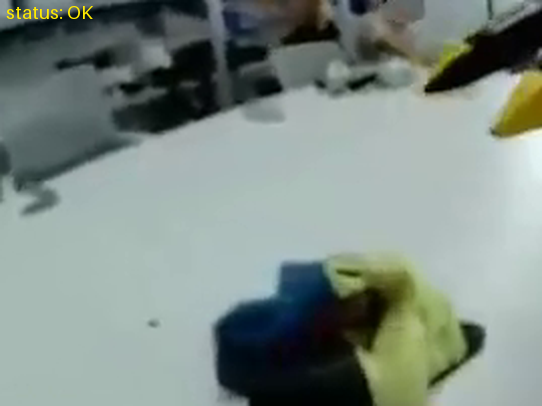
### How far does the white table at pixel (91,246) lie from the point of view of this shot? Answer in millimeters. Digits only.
544

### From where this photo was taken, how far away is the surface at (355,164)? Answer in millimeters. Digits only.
723

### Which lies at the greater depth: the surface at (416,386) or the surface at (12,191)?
surface at (12,191)

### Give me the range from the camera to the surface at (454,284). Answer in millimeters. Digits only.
400

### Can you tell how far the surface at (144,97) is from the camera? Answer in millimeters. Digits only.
2196

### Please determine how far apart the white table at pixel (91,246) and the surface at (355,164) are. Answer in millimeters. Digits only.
443

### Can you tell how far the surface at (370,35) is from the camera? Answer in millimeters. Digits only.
2195

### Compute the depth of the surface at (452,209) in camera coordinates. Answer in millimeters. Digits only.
542

